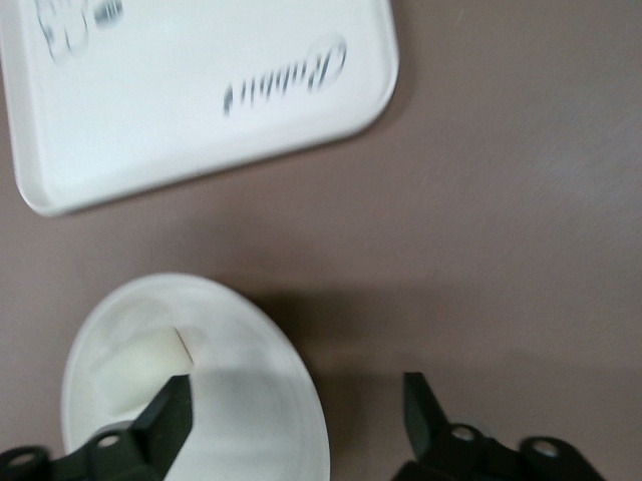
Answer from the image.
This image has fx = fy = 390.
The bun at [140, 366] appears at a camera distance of 215 millimetres.
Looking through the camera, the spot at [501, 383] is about 194 millimetres away.
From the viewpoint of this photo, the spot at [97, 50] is 269 millimetres away.
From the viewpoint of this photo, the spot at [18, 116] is 293 millimetres away.
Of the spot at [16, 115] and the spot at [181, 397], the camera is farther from the spot at [16, 115].
